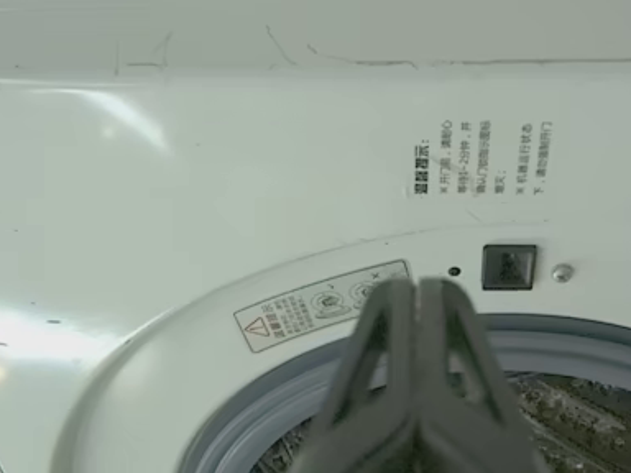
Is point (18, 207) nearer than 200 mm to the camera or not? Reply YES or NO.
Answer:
NO
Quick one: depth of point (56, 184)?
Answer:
That's 298 mm.
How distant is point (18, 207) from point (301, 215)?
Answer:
My estimate is 102 mm.
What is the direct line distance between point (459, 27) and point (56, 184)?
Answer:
Straight line: 152 mm.
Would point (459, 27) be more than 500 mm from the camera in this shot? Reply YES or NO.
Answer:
NO
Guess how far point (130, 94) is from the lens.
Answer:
About 273 mm from the camera.
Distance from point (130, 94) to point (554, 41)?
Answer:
About 140 mm.
